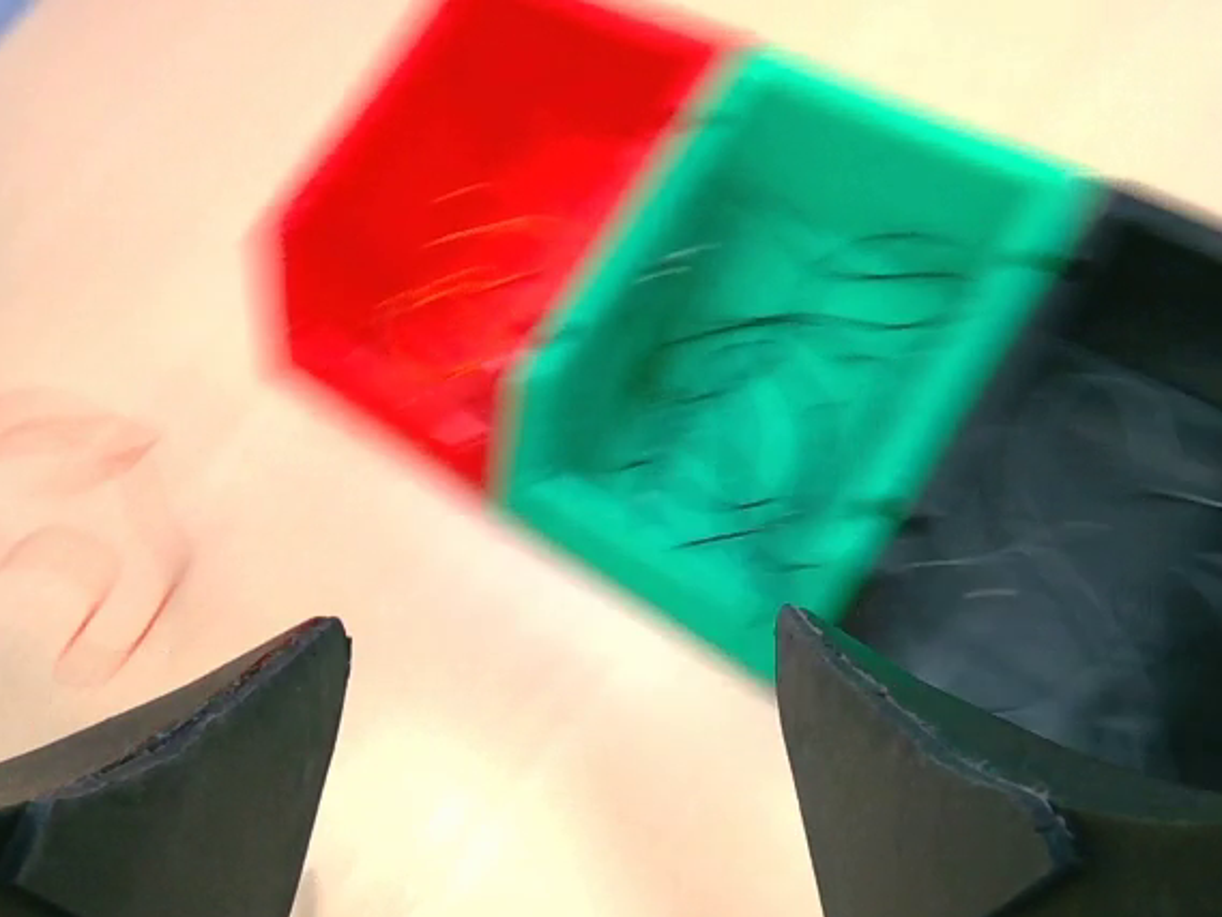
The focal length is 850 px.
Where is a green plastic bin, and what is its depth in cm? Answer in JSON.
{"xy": [739, 398], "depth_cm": 33.1}
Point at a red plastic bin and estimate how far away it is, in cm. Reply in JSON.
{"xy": [439, 230], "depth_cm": 37.1}
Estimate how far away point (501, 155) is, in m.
0.37
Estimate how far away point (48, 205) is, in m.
0.44
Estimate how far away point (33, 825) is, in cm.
6.6
